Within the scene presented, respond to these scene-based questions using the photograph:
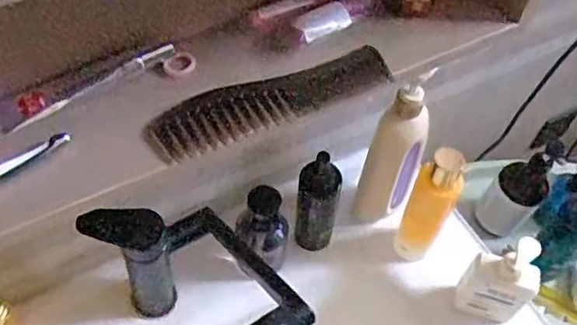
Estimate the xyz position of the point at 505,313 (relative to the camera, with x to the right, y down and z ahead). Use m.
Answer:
(0.258, 0.180, 0.714)

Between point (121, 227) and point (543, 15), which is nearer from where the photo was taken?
point (121, 227)

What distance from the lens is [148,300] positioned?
2.317 ft

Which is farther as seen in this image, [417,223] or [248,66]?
[417,223]

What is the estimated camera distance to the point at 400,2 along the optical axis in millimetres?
510

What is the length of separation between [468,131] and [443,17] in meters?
0.496

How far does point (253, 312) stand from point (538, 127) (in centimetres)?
79.0

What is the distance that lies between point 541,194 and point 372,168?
11.64 inches

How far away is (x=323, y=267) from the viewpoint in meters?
0.740

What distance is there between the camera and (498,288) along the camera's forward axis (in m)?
0.664

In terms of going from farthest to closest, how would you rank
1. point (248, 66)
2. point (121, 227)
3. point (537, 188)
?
point (537, 188) → point (121, 227) → point (248, 66)

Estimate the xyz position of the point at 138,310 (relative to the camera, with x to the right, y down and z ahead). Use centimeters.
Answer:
(-17.7, 17.5, 70.9)

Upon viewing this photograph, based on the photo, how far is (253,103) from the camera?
1.477 feet

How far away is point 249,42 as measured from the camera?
49.4cm

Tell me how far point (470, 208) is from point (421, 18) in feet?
1.813

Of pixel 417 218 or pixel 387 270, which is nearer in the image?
pixel 417 218

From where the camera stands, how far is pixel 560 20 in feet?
2.777

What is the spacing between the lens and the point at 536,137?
1249 millimetres

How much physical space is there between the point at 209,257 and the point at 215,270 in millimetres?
17

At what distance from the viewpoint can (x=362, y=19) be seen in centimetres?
52.3

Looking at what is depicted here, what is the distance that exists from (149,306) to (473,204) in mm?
563

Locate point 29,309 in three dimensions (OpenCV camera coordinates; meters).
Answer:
(-0.294, 0.167, 0.681)

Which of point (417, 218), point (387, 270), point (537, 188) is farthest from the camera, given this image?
point (537, 188)
